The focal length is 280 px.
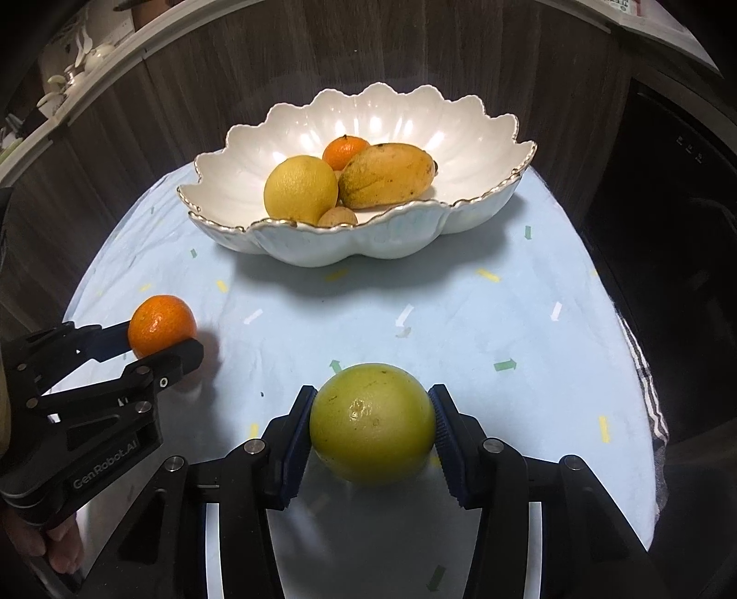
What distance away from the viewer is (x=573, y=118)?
37.9 centimetres

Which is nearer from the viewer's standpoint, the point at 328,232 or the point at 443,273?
the point at 328,232

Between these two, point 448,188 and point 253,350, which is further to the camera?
point 448,188

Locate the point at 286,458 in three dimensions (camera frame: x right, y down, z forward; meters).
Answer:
(-0.024, 0.040, 0.070)

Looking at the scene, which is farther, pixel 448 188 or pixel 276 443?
pixel 448 188

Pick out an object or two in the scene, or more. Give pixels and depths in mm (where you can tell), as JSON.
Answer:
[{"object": "white scalloped bowl", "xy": [391, 98], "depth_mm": 257}, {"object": "round yellow-green fruit", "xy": [371, 420], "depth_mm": 82}, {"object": "checked cloth", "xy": [648, 391]}, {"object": "light blue cloth", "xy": [461, 323], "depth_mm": 154}]

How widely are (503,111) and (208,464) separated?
25.58 inches

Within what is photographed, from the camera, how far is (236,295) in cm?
18.7

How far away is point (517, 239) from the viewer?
181 millimetres

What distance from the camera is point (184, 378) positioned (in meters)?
0.153

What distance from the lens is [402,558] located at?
0.303 feet

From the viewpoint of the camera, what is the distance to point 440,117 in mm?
239

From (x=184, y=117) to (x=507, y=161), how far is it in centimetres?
62.6

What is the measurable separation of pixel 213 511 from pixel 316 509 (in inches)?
2.35

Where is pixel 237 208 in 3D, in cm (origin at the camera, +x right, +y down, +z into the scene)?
(-11.5, -9.2, 21.0)

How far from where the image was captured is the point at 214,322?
175 millimetres

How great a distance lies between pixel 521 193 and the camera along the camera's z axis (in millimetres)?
207

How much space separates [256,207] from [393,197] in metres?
0.123
